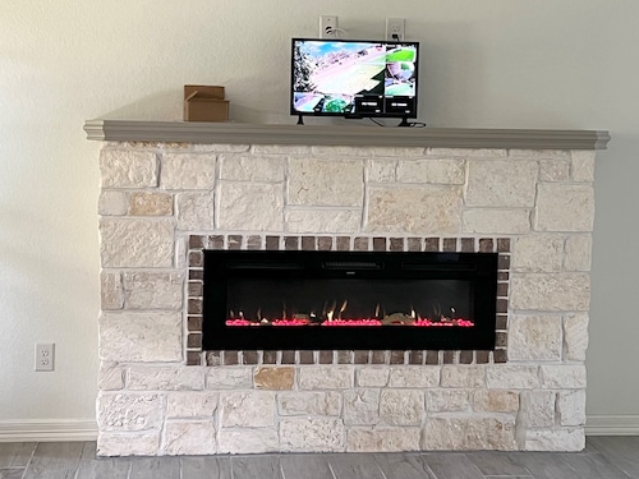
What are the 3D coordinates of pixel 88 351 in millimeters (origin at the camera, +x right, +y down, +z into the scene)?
(-962, 469, 4252)

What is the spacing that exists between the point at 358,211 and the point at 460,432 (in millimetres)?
1003

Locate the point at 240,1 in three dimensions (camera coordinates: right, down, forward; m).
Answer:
(-0.32, -0.98, 4.18)

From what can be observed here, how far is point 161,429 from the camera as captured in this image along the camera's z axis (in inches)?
159

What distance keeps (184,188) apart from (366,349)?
3.21 ft

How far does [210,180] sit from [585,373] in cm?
179

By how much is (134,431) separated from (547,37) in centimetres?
237

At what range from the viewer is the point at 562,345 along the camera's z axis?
13.7 ft

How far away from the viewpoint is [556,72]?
4304mm

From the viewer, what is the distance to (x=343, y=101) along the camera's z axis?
4072 millimetres

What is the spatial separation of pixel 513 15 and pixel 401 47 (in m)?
0.55

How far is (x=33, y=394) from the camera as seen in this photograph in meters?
4.25

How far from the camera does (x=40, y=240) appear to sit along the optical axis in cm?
419

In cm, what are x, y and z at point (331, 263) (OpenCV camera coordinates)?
(5, 10, 409)

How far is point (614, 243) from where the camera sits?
4395 mm

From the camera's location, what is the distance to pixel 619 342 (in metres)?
4.44

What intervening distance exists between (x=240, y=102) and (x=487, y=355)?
1.46 meters

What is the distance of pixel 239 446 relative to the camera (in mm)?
4057
